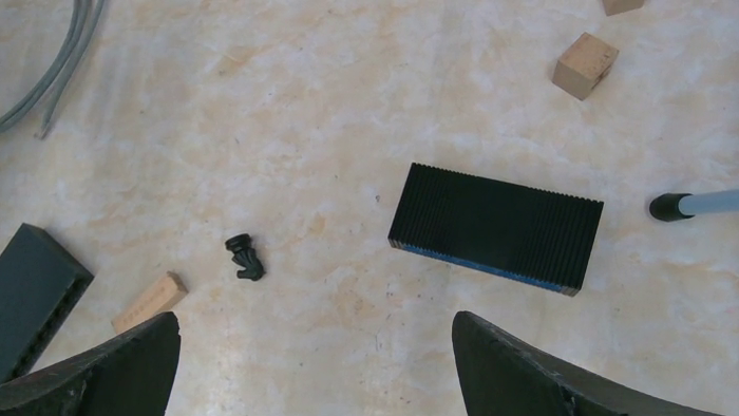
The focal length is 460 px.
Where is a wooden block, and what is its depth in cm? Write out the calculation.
Location: (586, 60)
Endpoints: (564, 53), (603, 77)
Apparent size = √((603 − 564)² + (77 − 53)²) = 46 px
Physical size ≈ 3.4 cm
Distance = focal length × physical size / apparent size = 460 × 3.4 / 46 = 34.0 cm
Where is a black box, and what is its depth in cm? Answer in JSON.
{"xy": [33, 285], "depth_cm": 45.3}
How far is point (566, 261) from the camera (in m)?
0.314
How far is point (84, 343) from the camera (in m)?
0.449
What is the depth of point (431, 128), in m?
0.393
